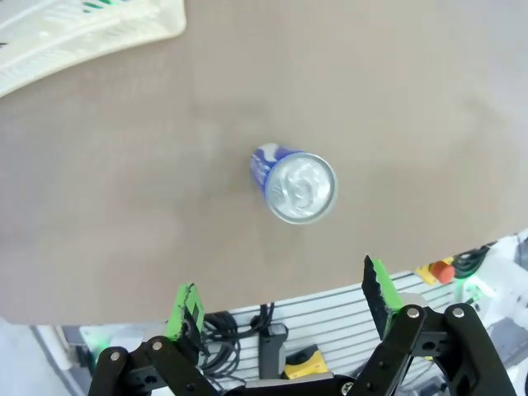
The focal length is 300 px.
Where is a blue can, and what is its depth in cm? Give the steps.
Pixel: (293, 186)
Edge pixels: (282, 219), (300, 150)
Apparent size = √((300 - 282)² + (219 - 150)²) = 71 px
True size ≈ 5.0 cm
Distance from the camera = focal length · true size / apparent size = 300 · 5.0 / 71 = 21.1 cm
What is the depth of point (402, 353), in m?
0.074
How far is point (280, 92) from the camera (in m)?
0.320
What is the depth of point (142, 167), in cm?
31.7
